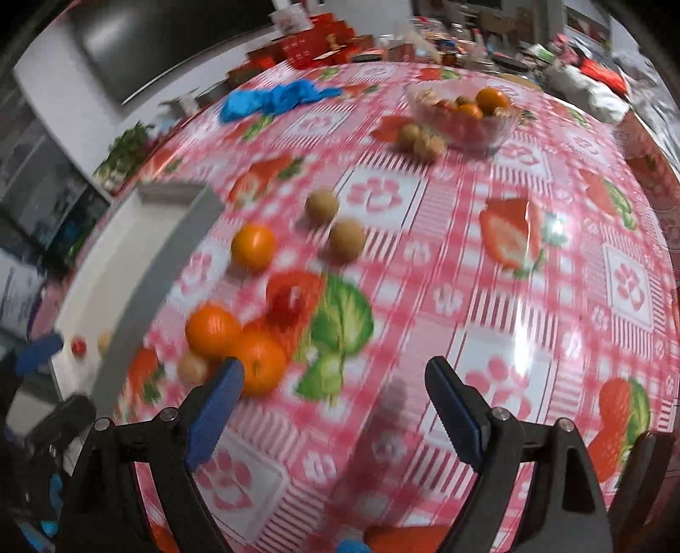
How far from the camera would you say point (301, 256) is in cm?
19.3

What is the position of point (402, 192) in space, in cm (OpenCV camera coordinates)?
(5.7, -8.1, 20.2)

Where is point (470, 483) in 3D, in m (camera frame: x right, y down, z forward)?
(0.074, 0.104, 0.098)

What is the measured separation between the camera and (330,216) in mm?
194

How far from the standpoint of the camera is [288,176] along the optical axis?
0.811 feet

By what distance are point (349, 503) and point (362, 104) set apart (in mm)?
428

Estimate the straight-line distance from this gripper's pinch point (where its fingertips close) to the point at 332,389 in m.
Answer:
0.025

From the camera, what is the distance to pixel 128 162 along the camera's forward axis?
1.120m

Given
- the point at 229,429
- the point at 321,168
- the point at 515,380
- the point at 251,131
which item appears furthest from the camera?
the point at 251,131

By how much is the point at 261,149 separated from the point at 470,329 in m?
0.311

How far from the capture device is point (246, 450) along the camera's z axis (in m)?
0.135

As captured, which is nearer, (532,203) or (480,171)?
(532,203)

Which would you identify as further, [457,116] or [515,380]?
[457,116]

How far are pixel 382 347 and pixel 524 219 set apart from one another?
0.155 meters

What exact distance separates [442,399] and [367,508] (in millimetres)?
82

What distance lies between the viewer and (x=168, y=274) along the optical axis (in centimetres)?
20.4

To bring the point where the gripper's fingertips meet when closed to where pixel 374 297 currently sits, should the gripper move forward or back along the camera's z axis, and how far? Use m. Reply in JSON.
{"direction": "forward", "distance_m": 0.035}

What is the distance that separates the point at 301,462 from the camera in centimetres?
12.6

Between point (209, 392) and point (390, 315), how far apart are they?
111 millimetres

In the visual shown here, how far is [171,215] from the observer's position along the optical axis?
0.266m

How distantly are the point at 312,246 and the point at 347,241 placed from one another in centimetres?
3.8

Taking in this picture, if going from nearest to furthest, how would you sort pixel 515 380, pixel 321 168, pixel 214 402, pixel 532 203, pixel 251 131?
pixel 214 402 < pixel 515 380 < pixel 532 203 < pixel 321 168 < pixel 251 131

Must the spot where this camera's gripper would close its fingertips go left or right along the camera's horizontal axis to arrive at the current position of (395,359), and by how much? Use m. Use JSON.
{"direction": "right", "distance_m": 0.034}

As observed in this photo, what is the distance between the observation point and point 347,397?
5.49 inches

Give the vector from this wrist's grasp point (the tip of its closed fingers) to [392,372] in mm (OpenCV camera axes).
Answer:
(33, 9, 11)

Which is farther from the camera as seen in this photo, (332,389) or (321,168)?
(321,168)

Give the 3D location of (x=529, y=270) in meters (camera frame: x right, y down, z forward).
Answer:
(0.137, -0.014, 0.145)
